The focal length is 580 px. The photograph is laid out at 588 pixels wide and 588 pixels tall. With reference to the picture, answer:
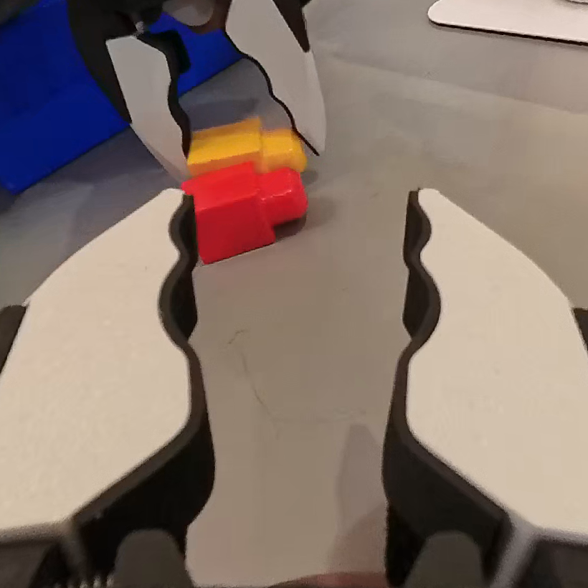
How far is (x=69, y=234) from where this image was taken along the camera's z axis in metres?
0.347

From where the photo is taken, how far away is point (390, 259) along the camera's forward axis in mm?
254

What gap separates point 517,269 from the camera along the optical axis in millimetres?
100

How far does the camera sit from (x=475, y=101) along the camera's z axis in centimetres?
32.2

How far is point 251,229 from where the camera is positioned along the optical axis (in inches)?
10.92

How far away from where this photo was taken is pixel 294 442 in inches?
8.13

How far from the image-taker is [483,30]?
1.249ft

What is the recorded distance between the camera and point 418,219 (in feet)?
0.387

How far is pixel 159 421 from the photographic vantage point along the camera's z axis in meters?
0.075
